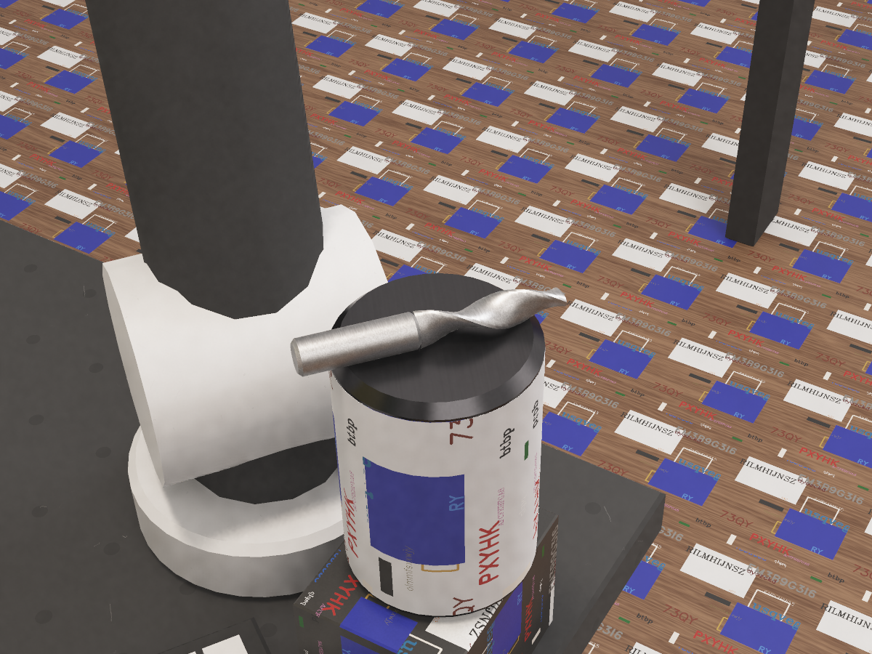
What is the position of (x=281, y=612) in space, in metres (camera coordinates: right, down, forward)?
(-0.067, 0.124, 0.613)

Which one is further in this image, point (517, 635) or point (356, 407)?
point (517, 635)

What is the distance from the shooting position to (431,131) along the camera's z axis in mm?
2211

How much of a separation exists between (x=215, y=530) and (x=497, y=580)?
0.479 ft

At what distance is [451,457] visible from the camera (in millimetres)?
463

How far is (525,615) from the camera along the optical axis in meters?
0.564

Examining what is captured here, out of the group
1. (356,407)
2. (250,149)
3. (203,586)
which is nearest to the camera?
(356,407)

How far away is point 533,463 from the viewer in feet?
1.626

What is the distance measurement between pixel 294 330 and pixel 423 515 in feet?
0.367

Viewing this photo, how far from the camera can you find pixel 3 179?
6.998ft

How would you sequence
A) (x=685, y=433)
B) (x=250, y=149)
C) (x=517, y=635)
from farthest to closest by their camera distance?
1. (x=685, y=433)
2. (x=517, y=635)
3. (x=250, y=149)

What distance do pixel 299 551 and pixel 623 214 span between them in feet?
4.918

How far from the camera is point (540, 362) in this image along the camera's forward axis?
470 millimetres

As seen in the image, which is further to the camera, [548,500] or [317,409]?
[548,500]

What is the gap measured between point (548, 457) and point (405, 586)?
18.4 cm

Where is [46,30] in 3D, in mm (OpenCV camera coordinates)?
(-682, -519, 2474)

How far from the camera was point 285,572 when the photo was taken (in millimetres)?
605

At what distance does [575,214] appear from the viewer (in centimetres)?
204.2

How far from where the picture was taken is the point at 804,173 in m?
2.108

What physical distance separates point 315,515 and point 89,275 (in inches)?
10.11

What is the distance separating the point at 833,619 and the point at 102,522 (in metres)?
1.041

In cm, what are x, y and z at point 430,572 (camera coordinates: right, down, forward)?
(-0.2, 8.7, 50.2)
